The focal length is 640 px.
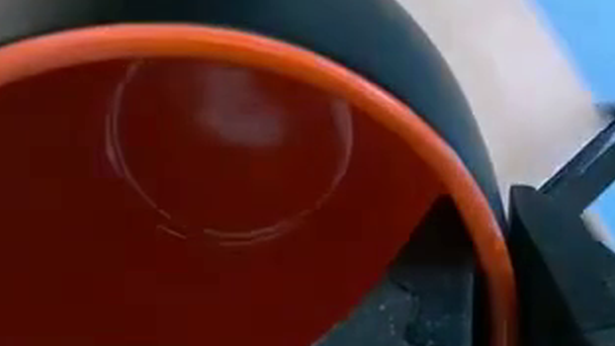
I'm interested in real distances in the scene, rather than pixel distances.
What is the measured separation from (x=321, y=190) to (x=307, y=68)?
3.42 inches

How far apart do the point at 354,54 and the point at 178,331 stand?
93 millimetres

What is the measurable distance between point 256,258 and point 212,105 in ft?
0.126

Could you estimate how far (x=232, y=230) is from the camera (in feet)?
0.544

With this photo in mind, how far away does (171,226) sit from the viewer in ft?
0.540

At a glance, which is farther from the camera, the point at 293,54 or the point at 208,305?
the point at 208,305

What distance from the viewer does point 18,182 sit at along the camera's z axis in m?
0.141

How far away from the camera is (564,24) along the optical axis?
4.200 ft

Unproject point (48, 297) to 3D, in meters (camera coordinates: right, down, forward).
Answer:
(-0.052, 0.025, 0.144)

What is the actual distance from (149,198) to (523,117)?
0.306 m

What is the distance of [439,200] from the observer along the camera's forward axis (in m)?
0.100

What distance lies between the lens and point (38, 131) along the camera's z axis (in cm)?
14.2

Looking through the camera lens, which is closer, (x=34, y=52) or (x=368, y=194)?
(x=34, y=52)

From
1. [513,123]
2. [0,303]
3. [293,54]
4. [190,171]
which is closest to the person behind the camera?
[293,54]

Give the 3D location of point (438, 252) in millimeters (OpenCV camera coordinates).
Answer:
(17, 10, 82)

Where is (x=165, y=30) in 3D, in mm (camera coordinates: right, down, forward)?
(-16, -16, 75)

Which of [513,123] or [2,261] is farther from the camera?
[513,123]

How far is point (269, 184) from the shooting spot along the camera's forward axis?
0.161 m

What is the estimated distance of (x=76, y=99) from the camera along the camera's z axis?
0.479 feet

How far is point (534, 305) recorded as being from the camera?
7.0cm

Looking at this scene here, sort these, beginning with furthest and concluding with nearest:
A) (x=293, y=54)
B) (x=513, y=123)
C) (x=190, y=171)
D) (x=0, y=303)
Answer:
(x=513, y=123)
(x=190, y=171)
(x=0, y=303)
(x=293, y=54)
